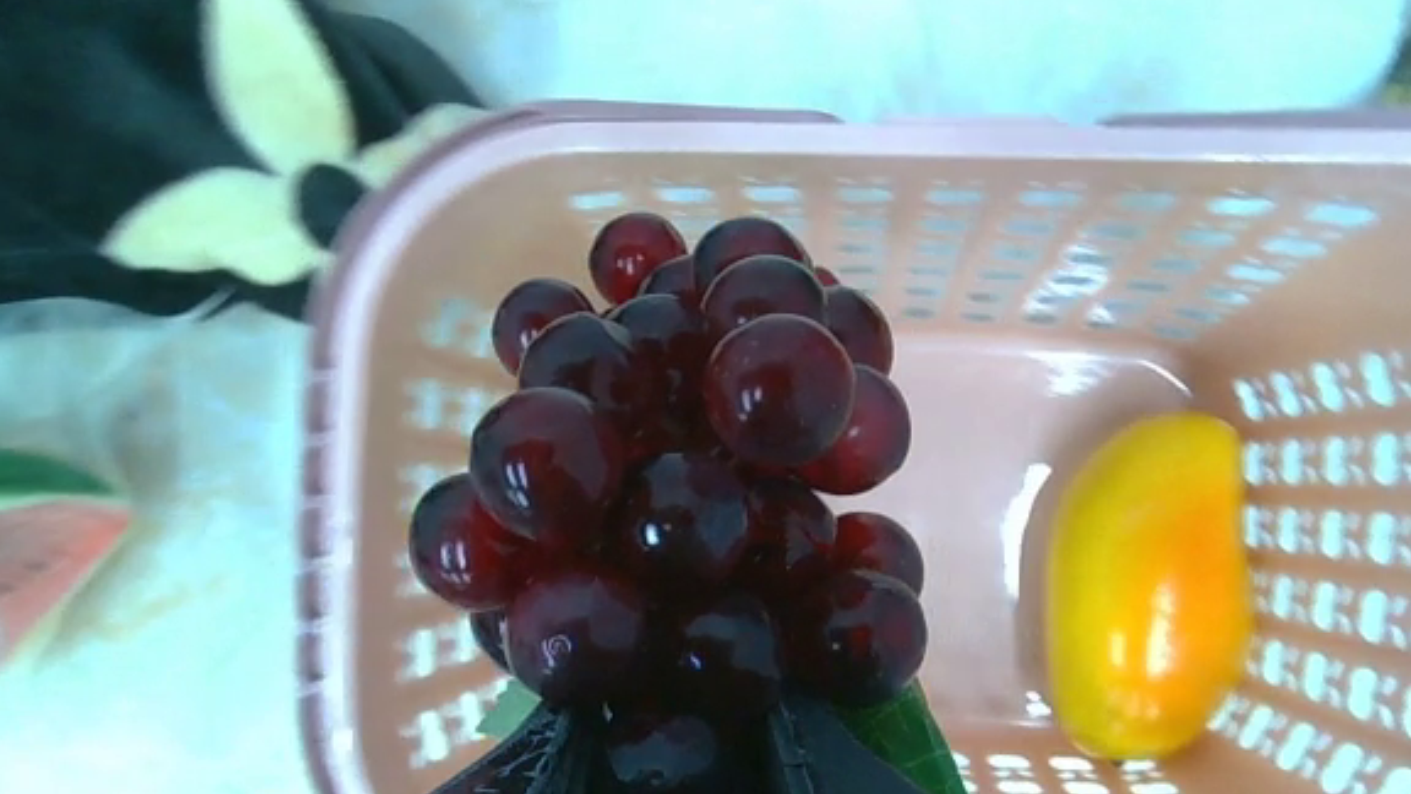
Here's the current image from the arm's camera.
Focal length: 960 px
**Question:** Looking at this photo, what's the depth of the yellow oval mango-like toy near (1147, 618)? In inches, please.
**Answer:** 12.3

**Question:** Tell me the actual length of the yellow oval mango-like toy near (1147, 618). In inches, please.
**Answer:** 4.5

